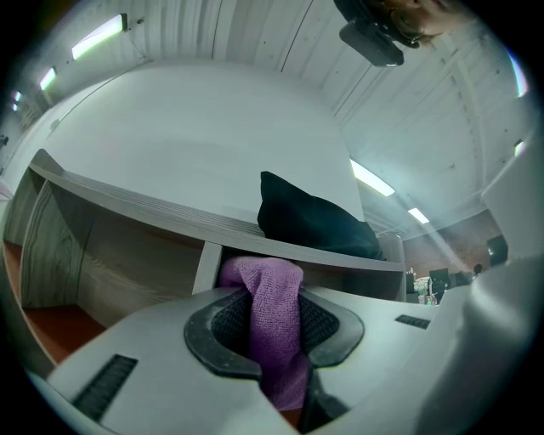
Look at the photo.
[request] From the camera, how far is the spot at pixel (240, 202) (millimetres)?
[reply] It's 241mm away.
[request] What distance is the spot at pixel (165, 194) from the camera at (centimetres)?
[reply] 19.9cm from the camera.
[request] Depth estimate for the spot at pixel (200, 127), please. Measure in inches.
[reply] Somewhere near 11.0in.
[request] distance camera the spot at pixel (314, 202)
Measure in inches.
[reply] About 7.1in from the camera.
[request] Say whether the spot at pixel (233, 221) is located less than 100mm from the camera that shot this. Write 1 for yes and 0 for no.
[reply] 0
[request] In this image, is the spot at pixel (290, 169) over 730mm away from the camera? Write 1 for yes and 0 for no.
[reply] 0
